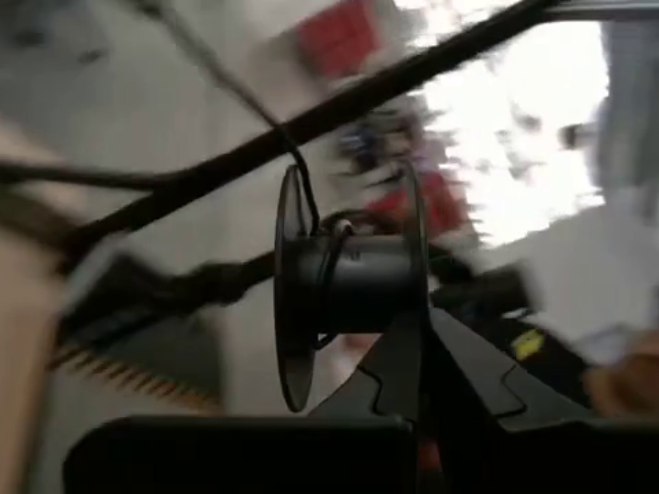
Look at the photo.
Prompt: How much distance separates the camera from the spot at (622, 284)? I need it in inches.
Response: 110.8 in.

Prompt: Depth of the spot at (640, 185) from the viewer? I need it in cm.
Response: 290.4 cm.

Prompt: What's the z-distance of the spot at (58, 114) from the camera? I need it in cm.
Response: 215.3 cm.

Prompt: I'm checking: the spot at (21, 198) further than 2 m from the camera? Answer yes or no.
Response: No.

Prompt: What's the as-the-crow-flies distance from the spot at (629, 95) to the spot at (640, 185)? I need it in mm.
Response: 630 mm.

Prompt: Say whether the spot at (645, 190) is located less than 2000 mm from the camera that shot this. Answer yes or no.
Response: No.

